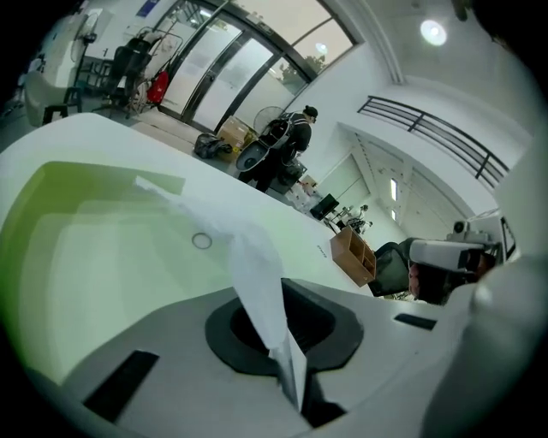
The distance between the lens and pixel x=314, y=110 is 1.3 m.
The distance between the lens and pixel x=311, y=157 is 3.3 m.
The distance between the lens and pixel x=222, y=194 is 0.3 m.
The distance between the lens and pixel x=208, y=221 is 0.2 m.
